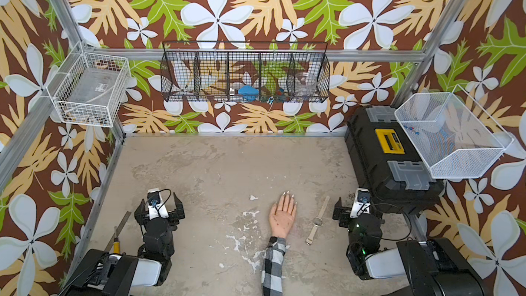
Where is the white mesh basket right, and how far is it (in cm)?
(454, 137), 83.5 cm
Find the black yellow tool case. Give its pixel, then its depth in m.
(392, 176), 0.869 m
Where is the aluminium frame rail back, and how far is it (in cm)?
(153, 50), 94.9 cm
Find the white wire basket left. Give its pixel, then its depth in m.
(88, 89), 0.866 m
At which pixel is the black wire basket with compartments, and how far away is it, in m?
(218, 71), 1.001 m
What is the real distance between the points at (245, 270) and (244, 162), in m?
0.442
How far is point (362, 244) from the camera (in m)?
0.714
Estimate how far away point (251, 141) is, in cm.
121.7
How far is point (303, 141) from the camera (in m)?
1.226
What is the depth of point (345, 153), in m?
1.173
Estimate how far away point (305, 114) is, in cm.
119.4
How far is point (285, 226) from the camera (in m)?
0.913
